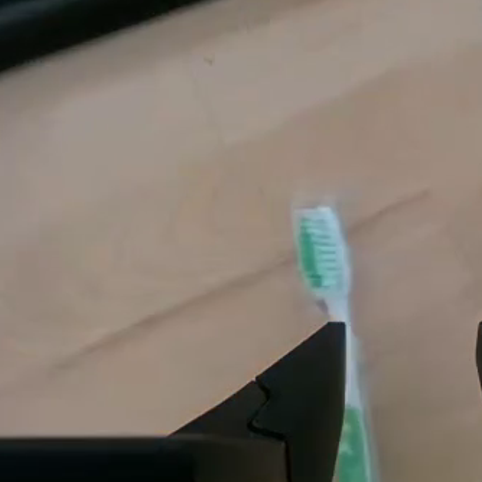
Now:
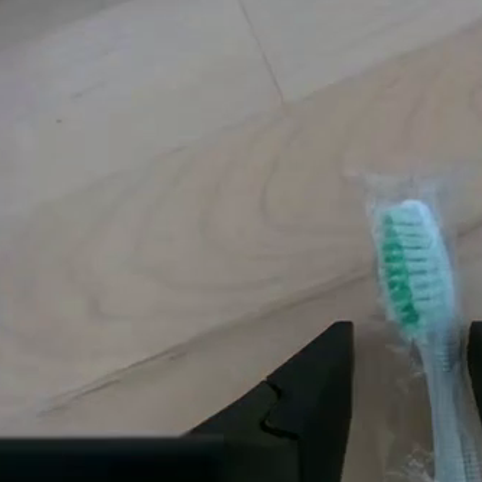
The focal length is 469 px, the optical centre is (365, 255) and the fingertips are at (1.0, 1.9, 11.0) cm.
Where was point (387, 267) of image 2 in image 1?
[303, 251]
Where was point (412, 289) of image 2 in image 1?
[320, 265]
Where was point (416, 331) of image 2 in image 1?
[324, 292]
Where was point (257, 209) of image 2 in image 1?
[207, 219]
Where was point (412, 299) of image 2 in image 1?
[319, 271]
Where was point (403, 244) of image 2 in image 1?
[314, 235]
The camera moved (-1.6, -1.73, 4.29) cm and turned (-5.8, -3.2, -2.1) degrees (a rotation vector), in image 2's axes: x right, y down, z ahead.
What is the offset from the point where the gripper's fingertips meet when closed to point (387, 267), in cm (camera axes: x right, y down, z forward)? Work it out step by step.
In image 1: (303, 251)
Lens distortion: small
Corrected for the turn = (303, 251) rotated by (5.8, 3.2, 2.1) degrees = (330, 202)
Shift in y = 202 - 267 = -65 px
Pixels from centre = 202 - 255 = -53 px
Depth = (focal length * move down - pixels from centre * move ahead) / shift = (469 * (-1.73) - (-53) * 4.29) / (-65) = (-811.37 - (-227.37)) / (-65) = -584 / (-65) = 9.0 cm
Right of the camera = (x - centre x) * depth / focal length = (387 - 365) * 9.0 / 469 = 0.4 cm
Down from the camera = (y - centre y) * depth / focal length = (267 - 255) * 9.0 / 469 = 0.2 cm
From the fingertips = (right, down, depth) - fingertips = (0.4, 0.2, 9.0) - (1.0, 1.9, 11.0) = (-0.6, -1.7, -2.0) cm
Between the fingers? no
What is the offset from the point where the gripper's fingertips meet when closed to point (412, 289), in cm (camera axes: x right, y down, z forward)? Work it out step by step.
In image 1: (320, 265)
Lens distortion: small
Corrected for the turn = (320, 265) rotated by (5.8, 3.2, 2.1) degrees = (347, 216)
Shift in y = 216 - 289 = -73 px
Pixels from centre = 216 - 255 = -39 px
Depth = (focal length * move down - pixels from centre * move ahead) / shift = (469 * (-1.73) - (-39) * 4.29) / (-73) = (-811.37 - (-167.31)) / (-73) = -644.06 / (-73) = 8.8 cm
Right of the camera = (x - centre x) * depth / focal length = (412 - 365) * 8.8 / 469 = 0.9 cm
Down from the camera = (y - centre y) * depth / focal length = (289 - 255) * 8.8 / 469 = 0.6 cm
From the fingertips = (right, down, depth) - fingertips = (0.9, 0.6, 8.8) - (1.0, 1.9, 11.0) = (-0.1, -1.3, -2.2) cm
Between the fingers? no
